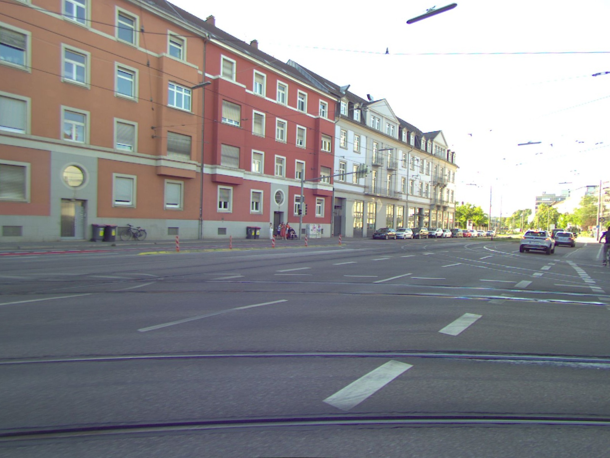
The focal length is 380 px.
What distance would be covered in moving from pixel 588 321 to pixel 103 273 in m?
10.3

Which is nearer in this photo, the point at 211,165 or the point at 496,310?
the point at 496,310

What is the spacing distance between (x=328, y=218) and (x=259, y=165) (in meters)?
12.0

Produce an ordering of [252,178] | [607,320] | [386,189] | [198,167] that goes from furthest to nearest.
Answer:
[386,189] → [252,178] → [198,167] → [607,320]

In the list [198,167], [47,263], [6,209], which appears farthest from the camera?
[198,167]

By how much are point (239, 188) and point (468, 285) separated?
989 inches

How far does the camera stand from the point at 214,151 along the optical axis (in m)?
29.3

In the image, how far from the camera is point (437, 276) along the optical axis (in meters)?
10.7

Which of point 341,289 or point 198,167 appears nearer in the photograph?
point 341,289

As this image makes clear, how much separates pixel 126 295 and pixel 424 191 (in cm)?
6460

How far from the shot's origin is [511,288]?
9.18m

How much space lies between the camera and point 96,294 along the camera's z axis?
22.4 feet

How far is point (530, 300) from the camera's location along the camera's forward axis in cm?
767

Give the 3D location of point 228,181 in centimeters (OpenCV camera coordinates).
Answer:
(-641, -379, 3118)

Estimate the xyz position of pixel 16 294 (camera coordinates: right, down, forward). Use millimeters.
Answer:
(-5144, 1124, 6559)

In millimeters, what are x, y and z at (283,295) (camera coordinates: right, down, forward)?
(-427, 1247, 7343)

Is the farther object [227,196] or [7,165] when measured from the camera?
[227,196]

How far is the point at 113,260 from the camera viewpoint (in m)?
12.3

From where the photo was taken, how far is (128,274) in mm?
9400

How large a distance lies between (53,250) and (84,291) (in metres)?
11.3

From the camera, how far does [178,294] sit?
701 centimetres

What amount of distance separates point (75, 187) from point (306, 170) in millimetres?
22446

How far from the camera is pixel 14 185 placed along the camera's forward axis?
1986 centimetres
